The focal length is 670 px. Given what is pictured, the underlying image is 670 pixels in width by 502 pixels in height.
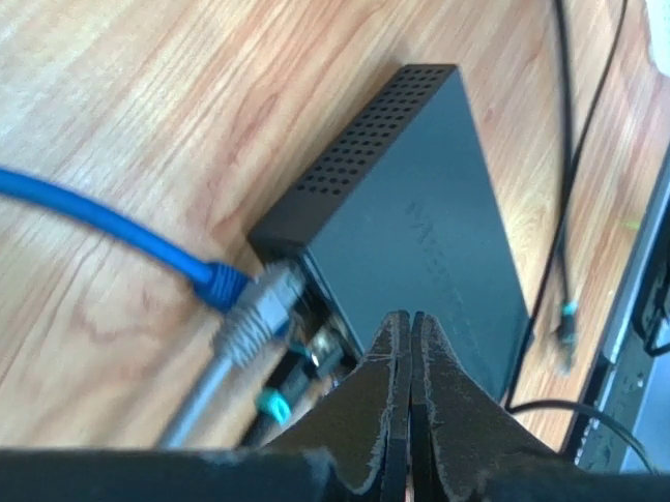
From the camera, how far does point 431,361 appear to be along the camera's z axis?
109 mm

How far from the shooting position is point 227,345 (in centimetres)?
19.3

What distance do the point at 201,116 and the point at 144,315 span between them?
0.057m

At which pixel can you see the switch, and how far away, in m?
(427,240), 0.246 m

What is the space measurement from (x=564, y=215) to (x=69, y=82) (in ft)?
1.049

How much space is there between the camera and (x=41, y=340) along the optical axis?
170mm

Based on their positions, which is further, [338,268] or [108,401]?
[338,268]

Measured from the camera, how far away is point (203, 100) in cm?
19.3

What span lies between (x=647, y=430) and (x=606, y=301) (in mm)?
224

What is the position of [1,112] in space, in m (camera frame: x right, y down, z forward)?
(-0.072, -0.030, 0.155)

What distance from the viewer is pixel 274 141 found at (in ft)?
0.708

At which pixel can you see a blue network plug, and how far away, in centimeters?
(222, 284), 19.8 centimeters

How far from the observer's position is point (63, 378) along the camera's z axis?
0.175 meters

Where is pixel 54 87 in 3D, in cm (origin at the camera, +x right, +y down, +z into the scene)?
(-6.4, -3.8, 16.2)

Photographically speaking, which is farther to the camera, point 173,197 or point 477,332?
point 477,332

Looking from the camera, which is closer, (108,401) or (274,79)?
(108,401)

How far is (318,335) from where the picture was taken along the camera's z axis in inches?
8.70

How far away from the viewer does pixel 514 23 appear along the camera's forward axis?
0.322 meters

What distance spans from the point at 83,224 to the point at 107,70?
38 mm
